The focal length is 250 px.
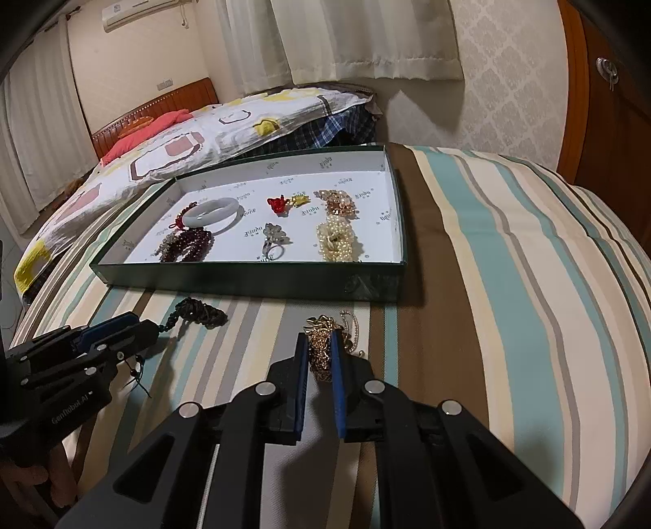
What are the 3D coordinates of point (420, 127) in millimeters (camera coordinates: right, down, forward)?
(376, -551, 733)

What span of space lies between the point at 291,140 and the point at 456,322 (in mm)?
801

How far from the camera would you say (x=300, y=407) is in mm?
74

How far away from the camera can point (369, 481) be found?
0.086 meters

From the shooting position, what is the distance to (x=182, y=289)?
7.48 inches

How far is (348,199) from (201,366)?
0.618 ft

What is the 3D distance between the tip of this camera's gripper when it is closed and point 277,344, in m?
0.033

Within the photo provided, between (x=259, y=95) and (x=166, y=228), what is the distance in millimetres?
1334

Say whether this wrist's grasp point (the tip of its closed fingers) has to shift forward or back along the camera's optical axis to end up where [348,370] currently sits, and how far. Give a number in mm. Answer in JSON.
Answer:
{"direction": "back", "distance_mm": 40}

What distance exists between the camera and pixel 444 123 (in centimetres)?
64.5

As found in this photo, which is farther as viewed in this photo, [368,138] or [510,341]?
[368,138]

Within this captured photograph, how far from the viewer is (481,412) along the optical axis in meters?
0.095

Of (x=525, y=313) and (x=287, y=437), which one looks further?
(x=525, y=313)

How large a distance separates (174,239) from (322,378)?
8.82 inches

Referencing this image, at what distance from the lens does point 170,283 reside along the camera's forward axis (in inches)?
7.30

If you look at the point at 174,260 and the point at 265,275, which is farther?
the point at 174,260

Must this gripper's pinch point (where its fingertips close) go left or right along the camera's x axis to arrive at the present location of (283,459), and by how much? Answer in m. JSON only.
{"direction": "left", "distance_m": 0.018}

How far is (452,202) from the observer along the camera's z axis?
0.723 feet

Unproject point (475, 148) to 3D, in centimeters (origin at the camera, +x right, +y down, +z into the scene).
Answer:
(51.3, -42.5, 60.8)

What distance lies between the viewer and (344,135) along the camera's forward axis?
0.773 meters

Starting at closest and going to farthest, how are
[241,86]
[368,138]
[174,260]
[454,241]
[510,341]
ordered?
[510,341]
[454,241]
[174,260]
[368,138]
[241,86]

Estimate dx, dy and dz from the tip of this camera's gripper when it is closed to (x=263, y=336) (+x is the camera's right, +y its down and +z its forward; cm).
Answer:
(-3.6, 0.0, 2.4)

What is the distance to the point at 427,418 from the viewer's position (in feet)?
0.215

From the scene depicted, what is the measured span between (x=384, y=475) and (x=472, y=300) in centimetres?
13.2

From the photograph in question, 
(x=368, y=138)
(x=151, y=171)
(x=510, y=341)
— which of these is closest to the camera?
(x=510, y=341)

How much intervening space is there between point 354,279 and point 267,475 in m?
0.119

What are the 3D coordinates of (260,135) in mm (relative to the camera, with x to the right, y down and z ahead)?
(-179, -446, 672)
